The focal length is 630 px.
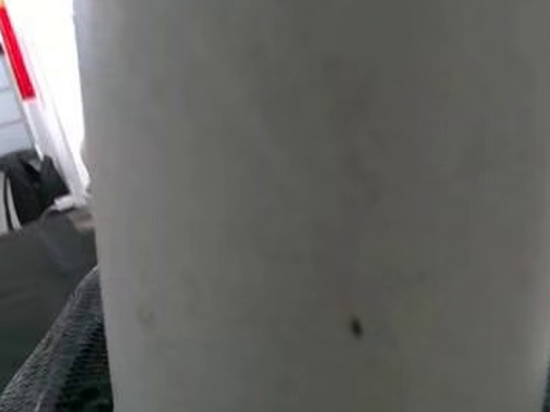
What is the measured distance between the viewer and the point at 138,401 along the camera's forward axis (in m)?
0.06

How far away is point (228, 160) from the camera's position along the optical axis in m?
0.06

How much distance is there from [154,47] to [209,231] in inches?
0.69

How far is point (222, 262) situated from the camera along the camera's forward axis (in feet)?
0.19

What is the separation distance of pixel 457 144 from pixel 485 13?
0.43 inches

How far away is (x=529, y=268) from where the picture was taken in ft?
0.20

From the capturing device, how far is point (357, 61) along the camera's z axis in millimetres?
51

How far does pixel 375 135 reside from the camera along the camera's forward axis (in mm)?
54

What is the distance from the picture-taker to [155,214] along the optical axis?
60 mm

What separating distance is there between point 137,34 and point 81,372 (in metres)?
0.04

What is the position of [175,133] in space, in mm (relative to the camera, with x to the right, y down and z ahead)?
(-9, -7, 56)

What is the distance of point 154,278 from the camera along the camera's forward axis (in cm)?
6.1

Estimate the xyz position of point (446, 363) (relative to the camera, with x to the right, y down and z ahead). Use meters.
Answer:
(0.016, 0.015, 0.060)

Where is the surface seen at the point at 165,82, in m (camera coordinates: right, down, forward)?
(-0.010, -0.011, 0.055)

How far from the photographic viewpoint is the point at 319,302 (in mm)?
57
